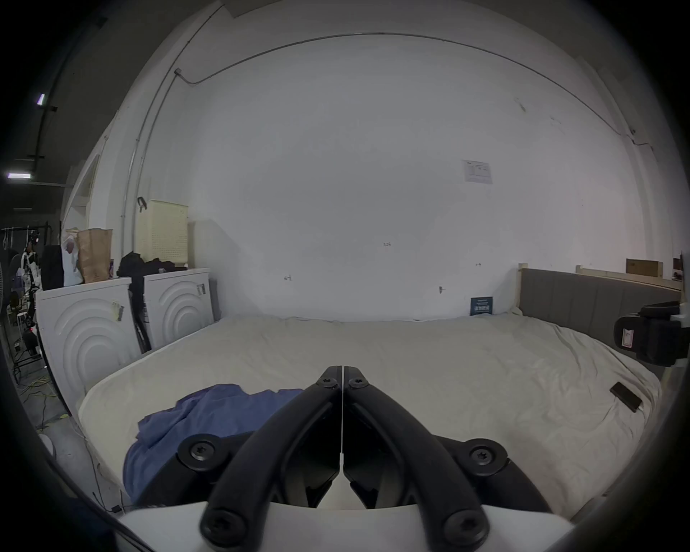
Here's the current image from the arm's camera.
Q: please estimate depth for the spot at pixel (277, 148)
(Unit: m)
A: Around 1.2 metres.
Q: please estimate depth for the spot at pixel (277, 122)
(Unit: m)
A: Around 1.2 metres.
Q: please estimate depth for the spot at pixel (504, 400)
(Unit: m)
A: Around 0.4 metres.
Q: please estimate depth for the spot at pixel (320, 319)
(Unit: m)
A: Around 1.3 metres.
Q: please estimate depth for the spot at pixel (344, 271)
(Unit: m)
A: Around 1.3 metres.
Q: please estimate depth for the spot at pixel (309, 243)
(Unit: m)
A: Around 1.3 metres.
Q: depth of the spot at pixel (365, 374)
(Unit: m)
A: 0.6 metres, roughly.
